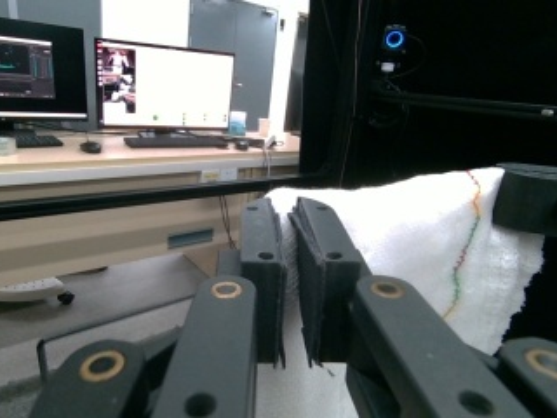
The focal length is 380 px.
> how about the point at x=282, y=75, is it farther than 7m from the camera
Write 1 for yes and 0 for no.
0
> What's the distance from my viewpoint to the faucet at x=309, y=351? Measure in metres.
I don't see a faucet.
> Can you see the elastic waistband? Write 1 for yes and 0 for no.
0
